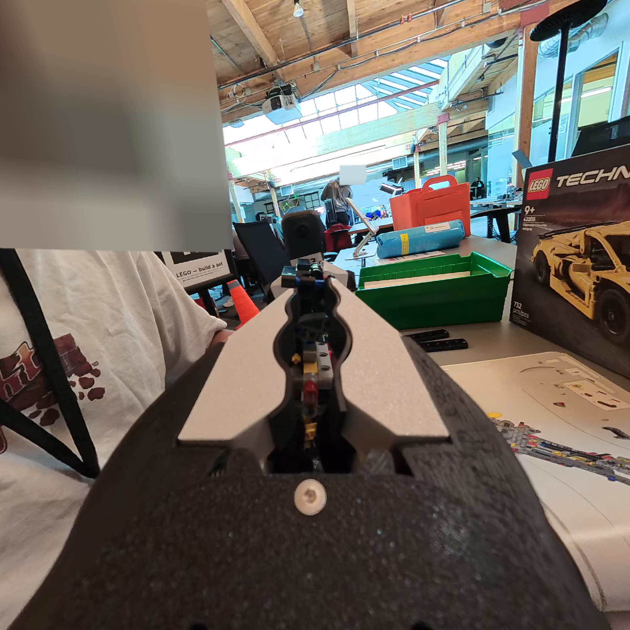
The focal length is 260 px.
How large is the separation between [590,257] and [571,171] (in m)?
0.116

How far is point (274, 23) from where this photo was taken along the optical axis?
3538 millimetres

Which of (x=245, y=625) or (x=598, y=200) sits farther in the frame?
(x=598, y=200)

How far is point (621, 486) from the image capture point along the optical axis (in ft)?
0.593

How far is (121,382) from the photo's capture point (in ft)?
1.005

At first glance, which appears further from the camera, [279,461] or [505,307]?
[505,307]

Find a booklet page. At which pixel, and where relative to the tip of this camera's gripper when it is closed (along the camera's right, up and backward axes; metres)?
[562,419], offset (0.266, -0.127, -0.131)

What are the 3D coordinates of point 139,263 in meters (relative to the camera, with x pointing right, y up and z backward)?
(-0.241, 0.070, -0.363)

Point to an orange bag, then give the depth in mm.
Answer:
(433, 208), 1301 mm

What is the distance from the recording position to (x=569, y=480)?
196 millimetres

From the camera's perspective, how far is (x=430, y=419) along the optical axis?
0.068 meters

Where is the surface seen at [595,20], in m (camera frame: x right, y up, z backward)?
(4.285, 4.496, -4.035)

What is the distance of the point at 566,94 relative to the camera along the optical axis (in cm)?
468.6

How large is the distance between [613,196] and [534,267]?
0.440ft

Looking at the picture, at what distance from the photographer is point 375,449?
0.066 metres

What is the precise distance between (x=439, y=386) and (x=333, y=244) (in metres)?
3.377

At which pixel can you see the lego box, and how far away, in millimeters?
(576, 259), 356 millimeters

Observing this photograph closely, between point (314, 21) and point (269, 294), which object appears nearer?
point (269, 294)

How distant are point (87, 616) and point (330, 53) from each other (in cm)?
593.3

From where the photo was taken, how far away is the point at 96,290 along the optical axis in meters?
0.298

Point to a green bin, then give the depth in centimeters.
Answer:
(433, 293), 50.7 centimeters

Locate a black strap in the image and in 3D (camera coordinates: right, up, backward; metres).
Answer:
[37, 341], at (-0.239, -0.022, -0.228)
